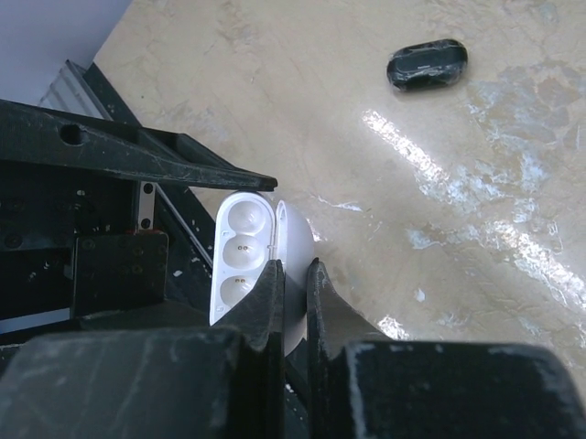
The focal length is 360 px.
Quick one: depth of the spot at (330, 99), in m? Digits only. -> 0.365
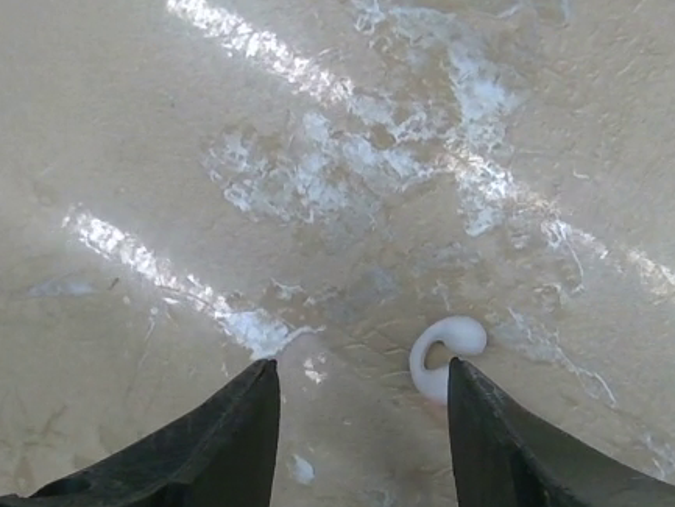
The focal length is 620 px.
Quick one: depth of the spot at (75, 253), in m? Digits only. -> 0.208
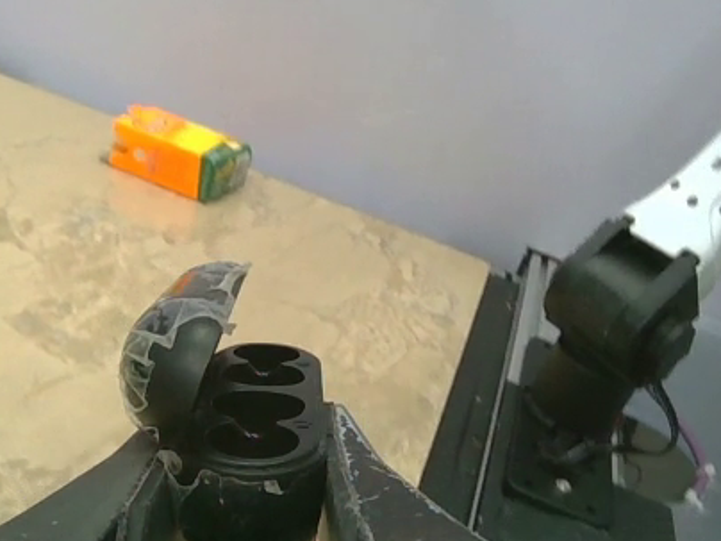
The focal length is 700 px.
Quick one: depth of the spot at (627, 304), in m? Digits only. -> 0.430
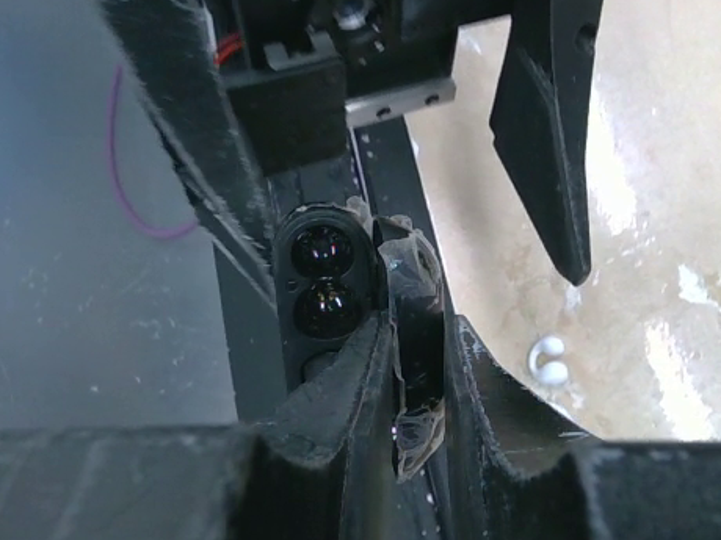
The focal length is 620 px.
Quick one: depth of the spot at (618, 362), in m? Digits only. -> 0.347
